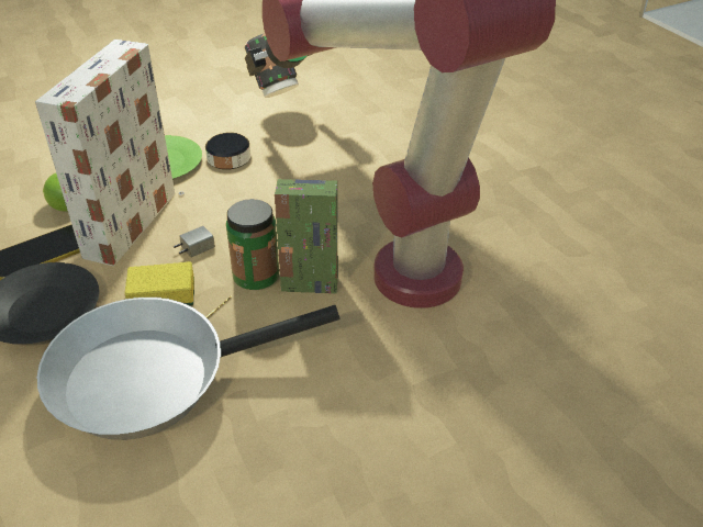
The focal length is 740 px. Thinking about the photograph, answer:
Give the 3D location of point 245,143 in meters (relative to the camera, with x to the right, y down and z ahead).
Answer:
(-0.201, -0.228, 1.396)

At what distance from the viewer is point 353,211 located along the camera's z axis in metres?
1.295

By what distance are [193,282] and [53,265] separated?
0.228 meters

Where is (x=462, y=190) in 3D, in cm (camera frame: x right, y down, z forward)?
(15.1, -10.0, 101.8)

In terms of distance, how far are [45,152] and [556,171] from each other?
0.985 m

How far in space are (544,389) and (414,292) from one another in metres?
0.225

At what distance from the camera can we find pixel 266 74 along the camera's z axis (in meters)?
1.391

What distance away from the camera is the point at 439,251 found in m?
1.088

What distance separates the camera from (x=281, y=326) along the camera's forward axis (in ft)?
3.278

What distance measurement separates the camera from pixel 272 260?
1.116 m

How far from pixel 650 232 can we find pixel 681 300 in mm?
163

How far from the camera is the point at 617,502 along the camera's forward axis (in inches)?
34.50

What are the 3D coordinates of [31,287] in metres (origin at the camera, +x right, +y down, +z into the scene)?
(-0.500, 0.037, 1.131)

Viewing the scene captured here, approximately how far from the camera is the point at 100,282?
115.0 cm

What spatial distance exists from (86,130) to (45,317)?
0.287m

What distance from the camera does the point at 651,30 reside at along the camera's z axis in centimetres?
185.9

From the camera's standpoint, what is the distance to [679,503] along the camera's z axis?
877 mm

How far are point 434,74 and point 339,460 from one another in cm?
47.8
